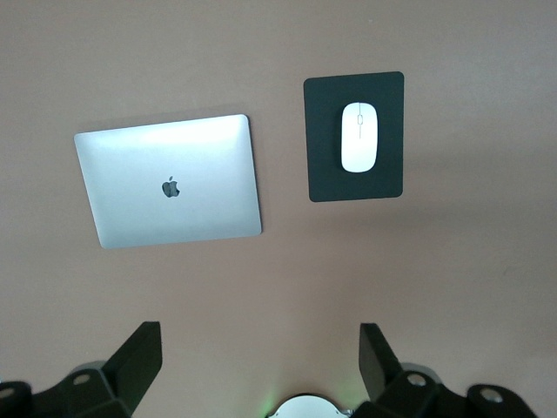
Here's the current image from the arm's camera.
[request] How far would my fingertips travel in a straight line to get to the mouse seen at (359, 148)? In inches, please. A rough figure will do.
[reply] approximately 18 inches
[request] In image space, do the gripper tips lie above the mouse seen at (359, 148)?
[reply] no
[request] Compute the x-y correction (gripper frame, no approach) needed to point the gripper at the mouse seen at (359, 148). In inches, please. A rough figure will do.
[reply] right 5 inches, up 5 inches
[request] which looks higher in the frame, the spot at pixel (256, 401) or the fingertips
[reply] the fingertips
